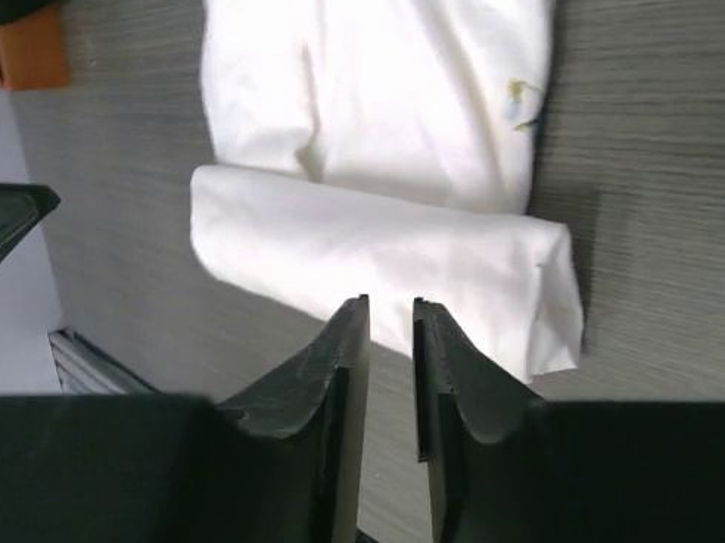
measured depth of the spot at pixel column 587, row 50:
20.1 cm
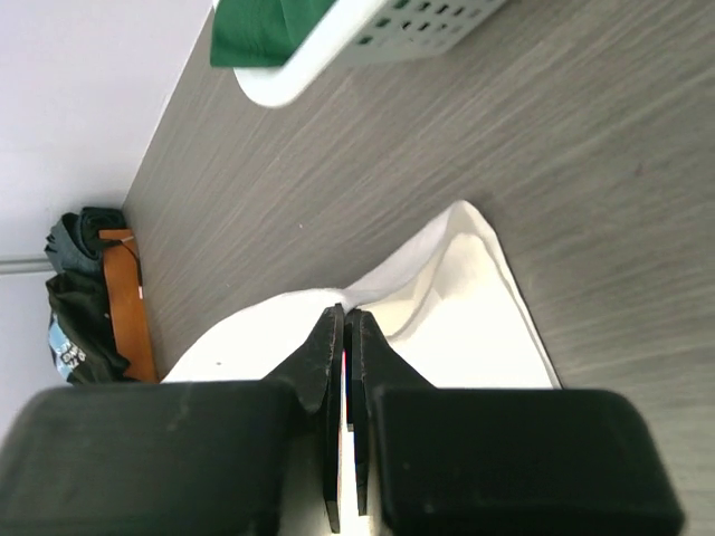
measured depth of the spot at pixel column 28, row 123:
51.8 cm
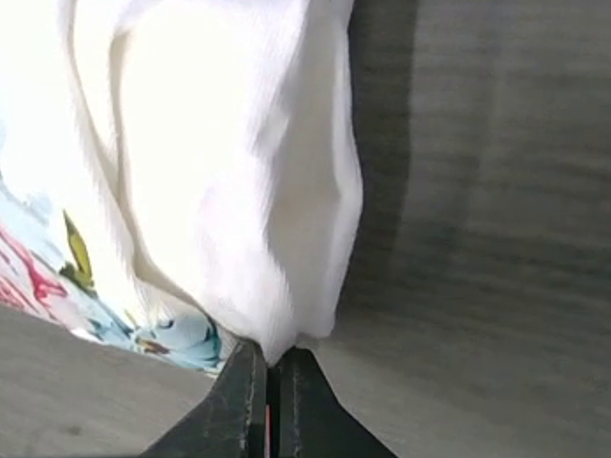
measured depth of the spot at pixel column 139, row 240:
12.6 cm
